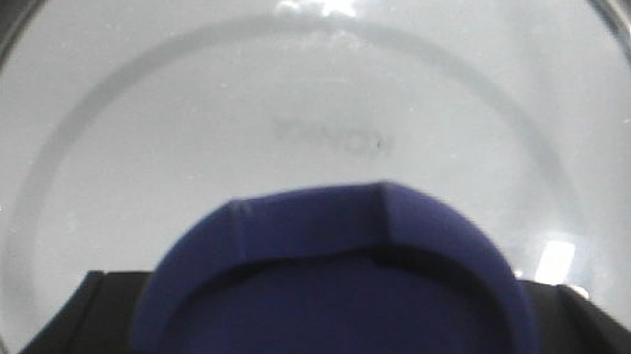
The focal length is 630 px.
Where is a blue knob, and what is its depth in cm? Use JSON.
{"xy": [332, 341], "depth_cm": 8.1}
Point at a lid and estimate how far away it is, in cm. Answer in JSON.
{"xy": [172, 57], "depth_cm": 17.3}
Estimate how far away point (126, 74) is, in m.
0.174
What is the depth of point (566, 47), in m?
0.178
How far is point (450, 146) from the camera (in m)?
0.181
